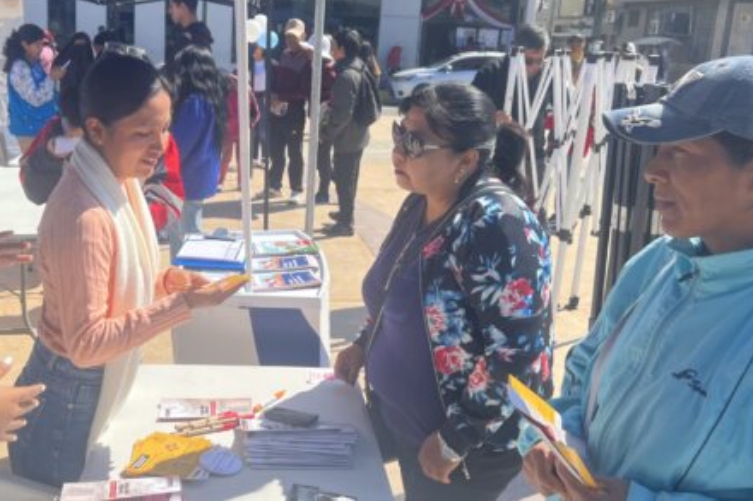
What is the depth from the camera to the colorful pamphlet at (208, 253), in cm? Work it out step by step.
Edges: (175, 253), (244, 256)
Real size across the view: about 29.5 cm
Apparent size = sqrt((244 - 175)^2 + (256 - 253)^2) = 69 px
Focal length: about 750 px
Distance = focal length * real size / apparent size = 750 * 29.5 / 69 = 320.7 cm
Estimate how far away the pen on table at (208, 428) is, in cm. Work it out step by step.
Edges: (176, 430), (239, 423)
Real size across the view: about 17.1 cm
Apparent size = sqrt((239 - 176)^2 + (430 - 423)^2) = 63 px
Distance = focal length * real size / apparent size = 750 * 17.1 / 63 = 203.6 cm
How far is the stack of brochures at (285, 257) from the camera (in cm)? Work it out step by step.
Edges: (249, 266), (322, 266)
Real size across the view: about 31.2 cm
Apparent size = 322 - 249 = 73 px
Distance = focal length * real size / apparent size = 750 * 31.2 / 73 = 320.5 cm
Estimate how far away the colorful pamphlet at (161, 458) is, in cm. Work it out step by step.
Edges: (132, 445), (212, 446)
Real size across the view: about 19.5 cm
Apparent size = sqrt((212 - 132)^2 + (446 - 445)^2) = 80 px
Distance = focal length * real size / apparent size = 750 * 19.5 / 80 = 182.8 cm
